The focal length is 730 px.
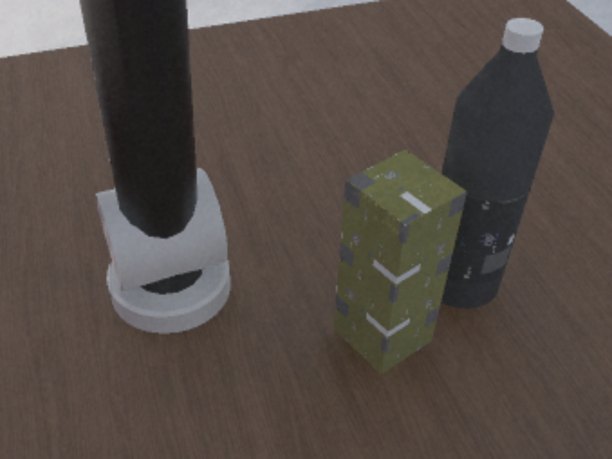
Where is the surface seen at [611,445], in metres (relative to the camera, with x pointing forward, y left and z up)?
(0.694, -0.287, -0.204)

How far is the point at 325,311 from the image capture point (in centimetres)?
80.7

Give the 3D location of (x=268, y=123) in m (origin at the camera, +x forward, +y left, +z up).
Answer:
(1.070, 0.056, 0.153)

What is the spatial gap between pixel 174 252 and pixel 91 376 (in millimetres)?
158

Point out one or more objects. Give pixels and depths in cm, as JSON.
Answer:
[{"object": "bottle", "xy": [495, 161], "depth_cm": 67.9}]

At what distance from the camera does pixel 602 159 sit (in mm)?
1020

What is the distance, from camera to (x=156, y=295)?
2.531 ft

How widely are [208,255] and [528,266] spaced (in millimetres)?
380

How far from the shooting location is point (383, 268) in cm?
65.9

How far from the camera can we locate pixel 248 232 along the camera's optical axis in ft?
2.950

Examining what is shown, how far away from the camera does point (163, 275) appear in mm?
739

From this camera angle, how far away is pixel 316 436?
0.690 meters

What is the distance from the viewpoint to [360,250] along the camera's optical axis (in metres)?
0.678

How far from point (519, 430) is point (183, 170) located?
40.3 centimetres

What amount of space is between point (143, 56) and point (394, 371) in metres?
0.403
